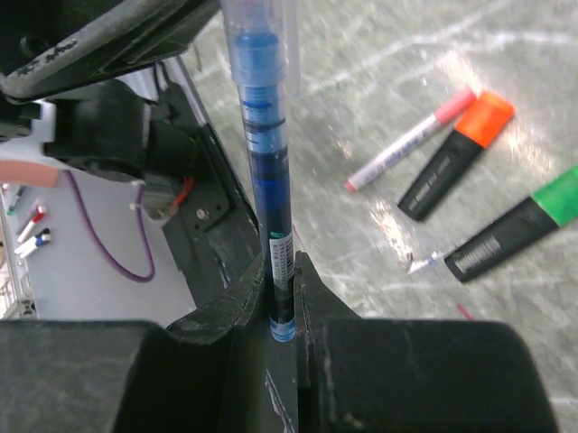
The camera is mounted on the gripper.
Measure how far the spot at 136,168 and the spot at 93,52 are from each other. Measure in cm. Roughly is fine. 28 centimeters
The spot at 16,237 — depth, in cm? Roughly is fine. 68 centimeters
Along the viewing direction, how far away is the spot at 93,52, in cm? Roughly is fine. 9 centimeters
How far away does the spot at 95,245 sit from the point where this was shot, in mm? 542 millimeters
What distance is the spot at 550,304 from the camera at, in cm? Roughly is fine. 24 centimeters
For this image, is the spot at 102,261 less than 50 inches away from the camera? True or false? True
